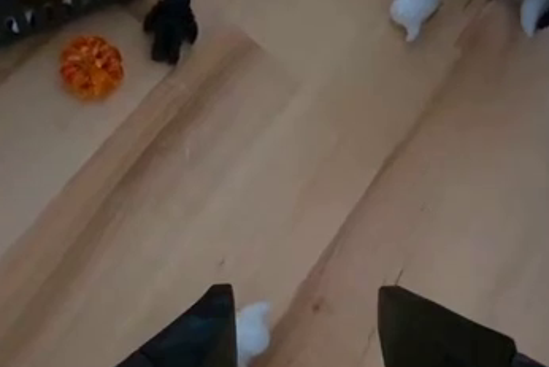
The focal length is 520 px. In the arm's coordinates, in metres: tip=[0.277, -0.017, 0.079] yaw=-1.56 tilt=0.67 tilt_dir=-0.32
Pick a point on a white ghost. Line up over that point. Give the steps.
White ghost: at (254, 336)
Going straight down, the gripper lands at: (247, 335)
Gap right in the picture ≈ 0.003 m
Gap up in the picture ≈ 0.000 m
Picture right, in the arm's axes = (cos(yaw), sin(yaw)) = (cos(-1.56), sin(-1.56)) = (0.011, -1.000)
Picture up, in the arm's axes = (-sin(yaw), cos(yaw)) = (1.000, 0.011)
Move = gap right × picture right + gap up × picture up = 0.003 × (0.011, -1.000) + 0.000 × (1.000, 0.011) = (0.000, -0.003) m
Goal = tip + move = (0.277, -0.017) + (0.000, -0.003) = (0.277, -0.020) m
Distance to move = √(0.000² + (-0.003)²) = 0.003 m
Lined up before moving (within 0.02 m)? 0.003 < 0.02, so yes
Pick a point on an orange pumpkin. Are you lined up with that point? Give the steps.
Orange pumpkin: at (91, 67)
Going straight down, the gripper lands at: (247, 335)
Gap right in the picture ≈ -0.061 m
Gap up in the picture ≈ 0.097 m
Picture right, in the arm's axes = (cos(yaw), sin(yaw)) = (cos(-1.56), sin(-1.56)) = (0.011, -1.000)
Picture up, in the arm's axes = (-sin(yaw), cos(yaw)) = (1.000, 0.011)
Move = gap right × picture right + gap up × picture up = -0.061 × (0.011, -1.000) + 0.097 × (1.000, 0.011) = (0.096, 0.062) m
Goal = tip + move = (0.277, -0.017) + (0.096, 0.062) = (0.373, 0.045) m
Distance to move = √(0.096² + 0.062²) = 0.114 m
Lined up (within 0.02 m)? 0.114 ≥ 0.02, so no
